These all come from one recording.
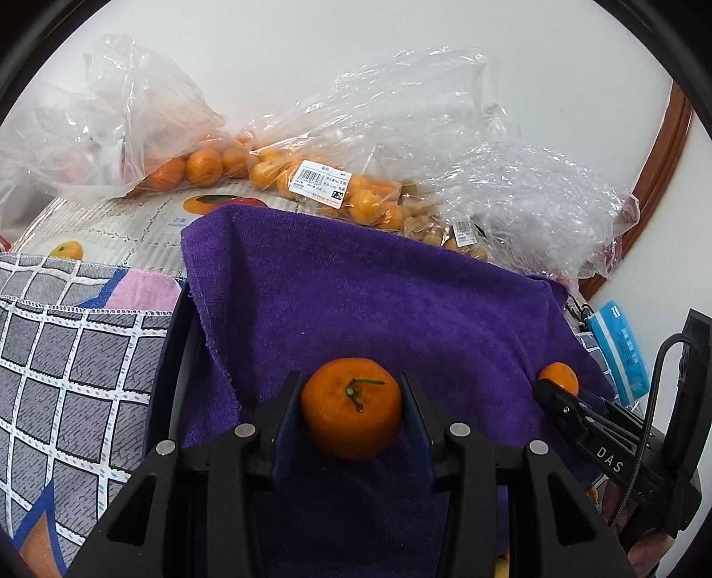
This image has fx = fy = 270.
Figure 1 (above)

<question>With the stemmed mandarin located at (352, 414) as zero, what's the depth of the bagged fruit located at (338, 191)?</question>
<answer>5.7in</answer>
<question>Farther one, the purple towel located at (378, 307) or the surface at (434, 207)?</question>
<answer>the surface at (434, 207)</answer>
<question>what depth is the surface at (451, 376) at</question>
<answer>6.6in</answer>
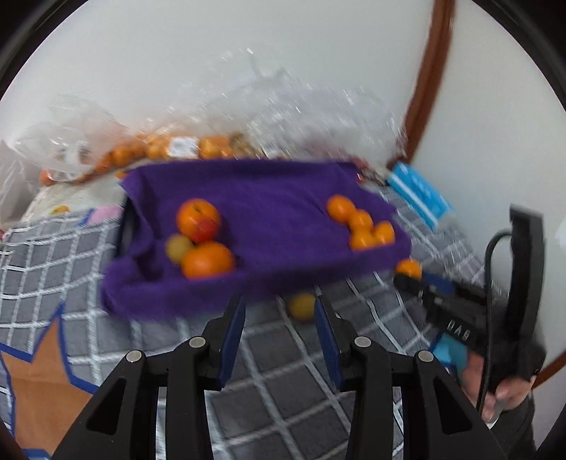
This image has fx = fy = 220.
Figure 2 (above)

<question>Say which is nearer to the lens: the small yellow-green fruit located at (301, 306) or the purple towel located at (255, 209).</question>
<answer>the small yellow-green fruit</answer>
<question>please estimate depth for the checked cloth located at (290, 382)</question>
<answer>5.3in</answer>
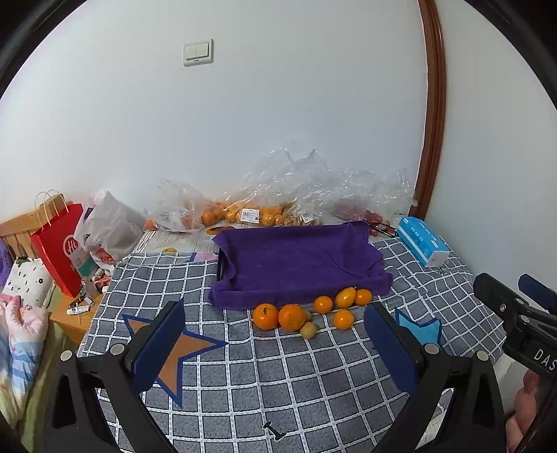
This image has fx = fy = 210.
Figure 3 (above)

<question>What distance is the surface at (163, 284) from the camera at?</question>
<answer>15.5in</answer>
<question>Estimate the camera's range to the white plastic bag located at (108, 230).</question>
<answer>19.8in</answer>
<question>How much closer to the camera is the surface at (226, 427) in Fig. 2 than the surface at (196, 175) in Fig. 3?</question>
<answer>20.0in</answer>
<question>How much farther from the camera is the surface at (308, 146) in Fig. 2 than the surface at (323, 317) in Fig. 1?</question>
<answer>8.6in</answer>
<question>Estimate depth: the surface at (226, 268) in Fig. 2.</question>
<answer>6.4in</answer>
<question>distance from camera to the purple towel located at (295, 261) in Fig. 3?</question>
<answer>18.4in</answer>
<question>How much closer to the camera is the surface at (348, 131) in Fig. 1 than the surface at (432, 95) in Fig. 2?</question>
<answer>7.4in</answer>
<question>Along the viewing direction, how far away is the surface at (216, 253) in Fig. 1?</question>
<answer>5.1in</answer>
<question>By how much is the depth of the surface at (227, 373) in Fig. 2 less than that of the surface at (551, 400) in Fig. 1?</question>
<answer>3.3in</answer>
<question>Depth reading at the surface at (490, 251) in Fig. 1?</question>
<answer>10.9in</answer>
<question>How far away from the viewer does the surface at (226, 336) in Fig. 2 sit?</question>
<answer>3.1in</answer>
